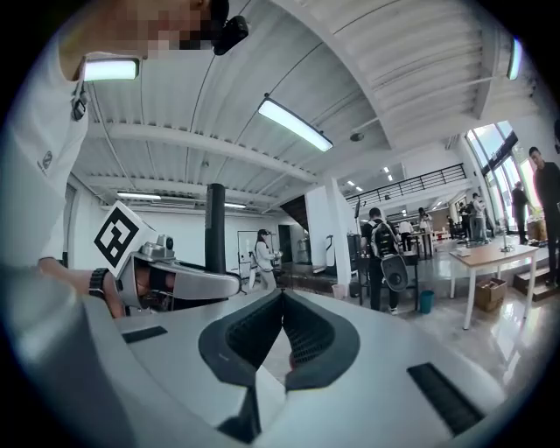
I'd like the distance from the camera to the spot at (310, 150). Answer in m. Leave out the unit.
2.24
Is the spot at (299, 244) nearer to the camera than the spot at (189, 178), or the other way round?
spot at (189, 178)
What's the z-distance of the spot at (318, 203) from the camera in m? Leave out the unit.
3.68
